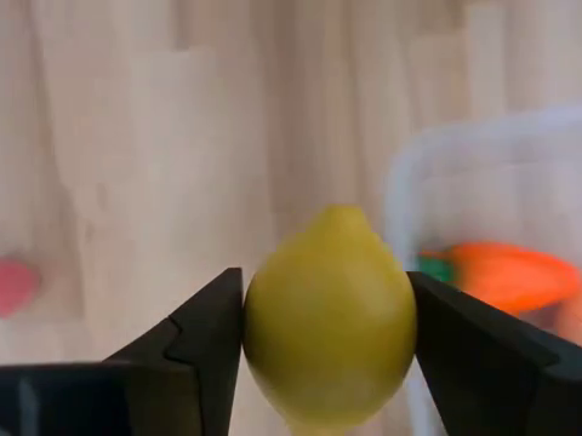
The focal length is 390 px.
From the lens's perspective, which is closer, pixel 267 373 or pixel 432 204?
pixel 267 373

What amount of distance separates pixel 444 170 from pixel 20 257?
0.806 feet

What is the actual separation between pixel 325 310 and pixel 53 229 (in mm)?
187

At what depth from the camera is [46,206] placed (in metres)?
0.21

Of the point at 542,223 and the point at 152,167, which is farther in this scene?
the point at 542,223

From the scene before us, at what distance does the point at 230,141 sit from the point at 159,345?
169 millimetres

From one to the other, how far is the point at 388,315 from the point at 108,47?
0.670 ft

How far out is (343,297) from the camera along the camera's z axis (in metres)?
0.09

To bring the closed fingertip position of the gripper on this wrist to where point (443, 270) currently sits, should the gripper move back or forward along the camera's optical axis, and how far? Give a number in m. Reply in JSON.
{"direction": "forward", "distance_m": 0.092}

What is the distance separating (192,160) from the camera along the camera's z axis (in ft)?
0.71

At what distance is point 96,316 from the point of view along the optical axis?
8.59 inches

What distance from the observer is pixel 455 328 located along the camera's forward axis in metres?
0.08

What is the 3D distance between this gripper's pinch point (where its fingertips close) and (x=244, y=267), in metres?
0.12

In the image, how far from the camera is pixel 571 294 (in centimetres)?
21.5

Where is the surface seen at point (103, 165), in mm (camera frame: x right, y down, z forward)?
(-103, -29, 213)

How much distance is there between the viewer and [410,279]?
0.346 ft

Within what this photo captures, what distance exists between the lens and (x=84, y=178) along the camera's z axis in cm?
21.2

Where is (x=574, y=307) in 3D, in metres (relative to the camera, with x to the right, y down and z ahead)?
(0.151, 0.048, 0.210)

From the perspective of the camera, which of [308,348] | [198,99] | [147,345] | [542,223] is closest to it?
[147,345]

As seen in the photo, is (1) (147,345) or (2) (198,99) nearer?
(1) (147,345)

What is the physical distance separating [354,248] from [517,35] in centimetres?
21.1

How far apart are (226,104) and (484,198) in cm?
16.0

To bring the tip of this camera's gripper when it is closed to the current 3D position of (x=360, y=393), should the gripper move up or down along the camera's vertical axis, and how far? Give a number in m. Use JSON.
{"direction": "down", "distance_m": 0.021}

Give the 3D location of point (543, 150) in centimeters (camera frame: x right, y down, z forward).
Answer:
(15.2, -4.0, 23.7)

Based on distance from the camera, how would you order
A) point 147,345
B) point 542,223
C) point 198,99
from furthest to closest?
1. point 542,223
2. point 198,99
3. point 147,345

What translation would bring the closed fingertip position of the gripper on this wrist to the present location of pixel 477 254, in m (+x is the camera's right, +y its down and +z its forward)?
(0.087, 0.000, 0.093)

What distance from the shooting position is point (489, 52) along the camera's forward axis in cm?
22.9
